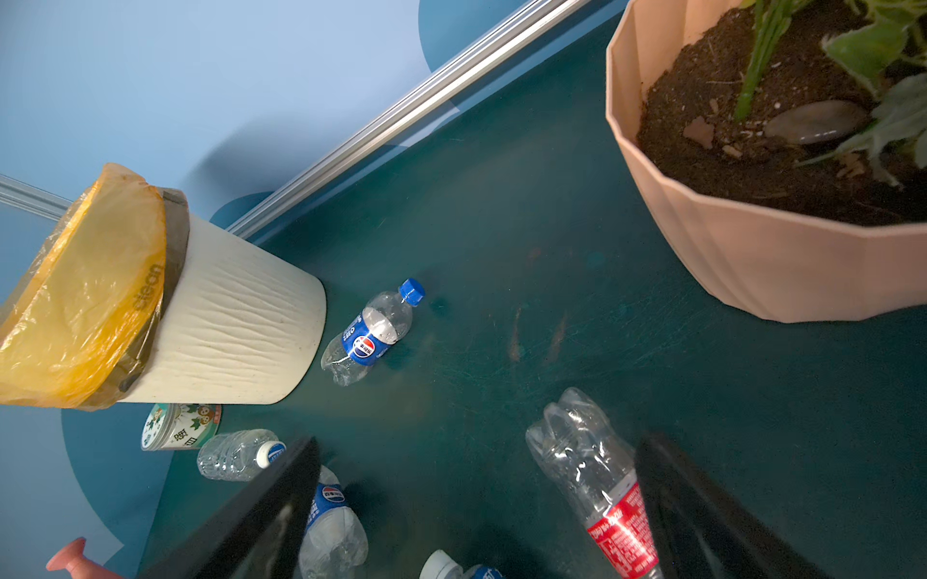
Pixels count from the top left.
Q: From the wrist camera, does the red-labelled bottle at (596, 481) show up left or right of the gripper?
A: Right
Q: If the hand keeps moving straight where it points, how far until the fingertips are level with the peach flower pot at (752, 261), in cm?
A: Around 7.7 centimeters
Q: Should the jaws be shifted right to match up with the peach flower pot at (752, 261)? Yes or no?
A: Yes
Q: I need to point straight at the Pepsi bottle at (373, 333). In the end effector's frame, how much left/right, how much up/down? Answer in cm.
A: 11.7 centimeters to the left, 14.9 centimeters down
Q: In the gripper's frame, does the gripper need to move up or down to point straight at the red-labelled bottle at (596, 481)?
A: Down
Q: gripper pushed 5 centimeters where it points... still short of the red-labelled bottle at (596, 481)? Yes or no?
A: Yes
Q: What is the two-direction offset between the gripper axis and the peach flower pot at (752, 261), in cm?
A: 12.9 centimeters to the right, 2.5 centimeters up
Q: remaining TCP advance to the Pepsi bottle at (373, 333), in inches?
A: Around 10.3 inches
